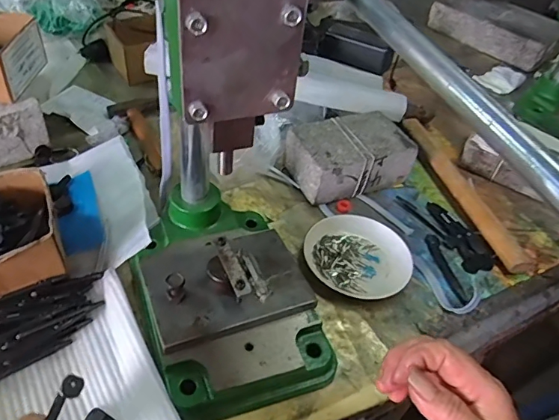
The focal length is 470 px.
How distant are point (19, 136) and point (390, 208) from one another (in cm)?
49.9

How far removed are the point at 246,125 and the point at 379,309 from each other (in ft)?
0.940

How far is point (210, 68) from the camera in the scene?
275mm

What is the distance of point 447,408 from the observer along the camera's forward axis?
0.958ft

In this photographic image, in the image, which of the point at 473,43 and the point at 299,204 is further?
the point at 473,43

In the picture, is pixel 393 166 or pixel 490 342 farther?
pixel 393 166

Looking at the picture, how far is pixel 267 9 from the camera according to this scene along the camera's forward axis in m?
0.264

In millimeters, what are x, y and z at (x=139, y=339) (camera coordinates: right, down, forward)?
(-132, 122, 434)

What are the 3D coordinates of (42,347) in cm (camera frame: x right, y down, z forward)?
(-22.3, 12.9, 42.4)

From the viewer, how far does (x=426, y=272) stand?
55.8cm

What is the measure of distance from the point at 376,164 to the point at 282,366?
0.303 metres

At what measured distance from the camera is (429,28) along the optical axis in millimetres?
1074

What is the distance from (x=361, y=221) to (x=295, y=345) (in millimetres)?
205

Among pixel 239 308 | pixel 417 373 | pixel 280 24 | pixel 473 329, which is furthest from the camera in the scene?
pixel 473 329

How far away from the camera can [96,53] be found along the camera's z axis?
826 mm

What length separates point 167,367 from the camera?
0.405 meters

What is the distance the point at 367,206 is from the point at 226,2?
0.411 m

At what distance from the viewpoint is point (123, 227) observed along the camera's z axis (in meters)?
0.522

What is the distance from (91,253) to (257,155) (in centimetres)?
26.1

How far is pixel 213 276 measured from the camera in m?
0.434

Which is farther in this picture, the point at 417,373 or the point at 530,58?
the point at 530,58

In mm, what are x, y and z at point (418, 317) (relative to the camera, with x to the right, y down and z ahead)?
(142, 112, 509)

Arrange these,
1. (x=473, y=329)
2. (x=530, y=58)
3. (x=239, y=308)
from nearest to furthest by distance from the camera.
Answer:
(x=239, y=308) → (x=473, y=329) → (x=530, y=58)
